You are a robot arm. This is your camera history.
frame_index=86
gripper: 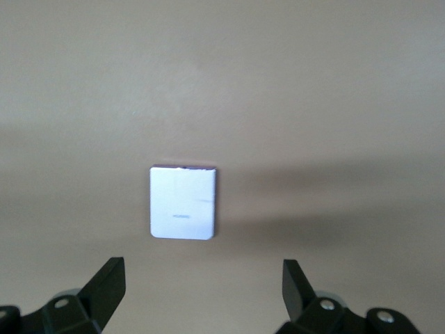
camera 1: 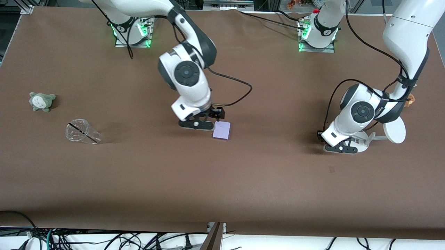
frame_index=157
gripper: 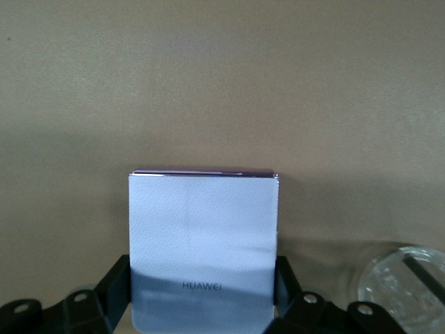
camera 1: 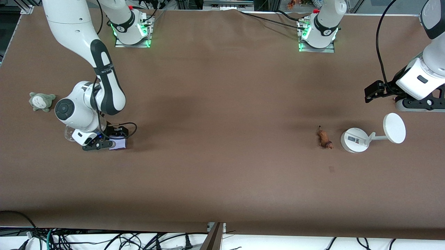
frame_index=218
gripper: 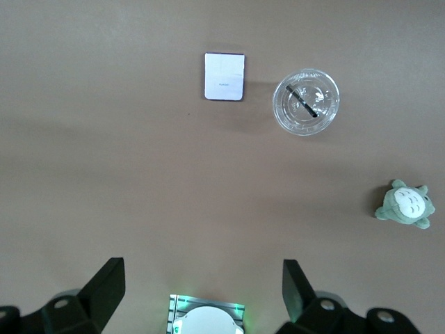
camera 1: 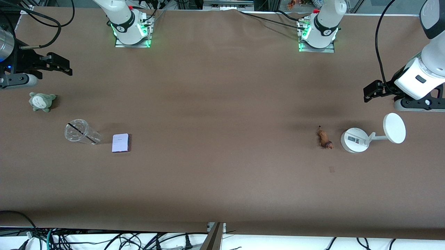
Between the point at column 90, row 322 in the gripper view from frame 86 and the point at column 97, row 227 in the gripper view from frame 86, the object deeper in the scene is the point at column 97, row 227 in the gripper view from frame 86.
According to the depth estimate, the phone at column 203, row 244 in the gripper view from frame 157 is 13 cm from the camera.
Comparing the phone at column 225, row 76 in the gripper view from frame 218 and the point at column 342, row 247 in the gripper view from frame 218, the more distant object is the point at column 342, row 247 in the gripper view from frame 218.
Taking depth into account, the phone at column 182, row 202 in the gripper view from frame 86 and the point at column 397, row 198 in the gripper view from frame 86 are 25 cm apart.
